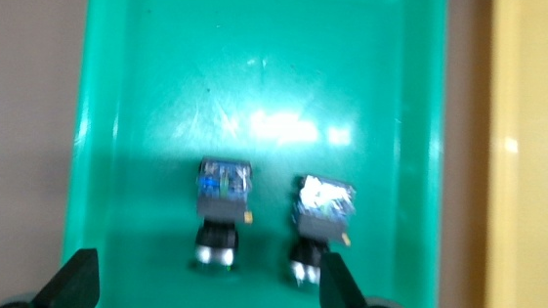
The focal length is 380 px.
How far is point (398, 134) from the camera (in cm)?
28.2
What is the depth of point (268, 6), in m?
0.29
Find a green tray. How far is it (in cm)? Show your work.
Pixel: (286, 54)
Edge pixels: (75, 139), (440, 152)
Size in the image = √((440 - 75)² + (152 - 139)²) = 365 px
True size ≈ 25.0 cm
Depth = focal length × true size / size in the image = 380 × 25.0 / 365 = 26.0 cm
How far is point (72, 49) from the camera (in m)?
0.28
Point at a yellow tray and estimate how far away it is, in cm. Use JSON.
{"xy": [521, 59], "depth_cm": 28.8}
